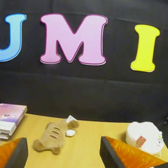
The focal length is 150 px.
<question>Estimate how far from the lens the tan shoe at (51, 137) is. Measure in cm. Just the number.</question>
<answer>53.4</answer>
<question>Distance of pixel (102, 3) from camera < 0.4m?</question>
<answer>nope</answer>
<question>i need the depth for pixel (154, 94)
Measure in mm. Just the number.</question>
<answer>873</answer>
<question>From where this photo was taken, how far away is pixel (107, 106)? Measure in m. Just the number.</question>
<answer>0.889</answer>
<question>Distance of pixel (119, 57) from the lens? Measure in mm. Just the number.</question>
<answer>798</answer>
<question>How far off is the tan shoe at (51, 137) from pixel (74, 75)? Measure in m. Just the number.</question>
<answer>0.425</answer>
